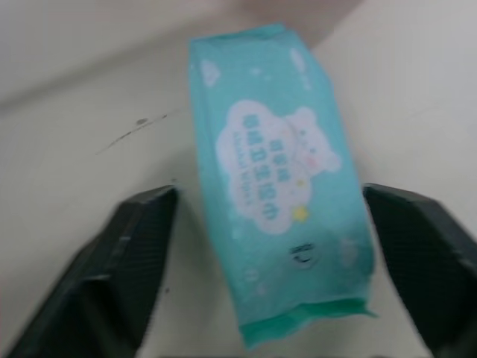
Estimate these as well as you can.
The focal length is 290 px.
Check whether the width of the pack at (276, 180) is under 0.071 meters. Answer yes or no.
yes

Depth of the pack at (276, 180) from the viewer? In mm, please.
Close to 86 millimeters.

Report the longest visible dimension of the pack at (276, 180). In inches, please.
Approximately 3.9 inches.

